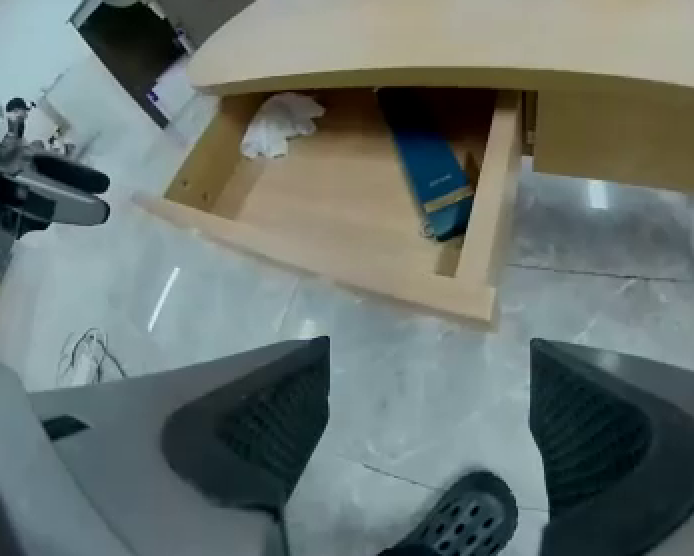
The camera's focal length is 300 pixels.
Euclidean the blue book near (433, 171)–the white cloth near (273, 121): 23 cm
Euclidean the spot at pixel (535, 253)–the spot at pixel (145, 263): 117 cm
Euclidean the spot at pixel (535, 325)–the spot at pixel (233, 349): 63 cm
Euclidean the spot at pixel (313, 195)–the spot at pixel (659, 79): 30 cm
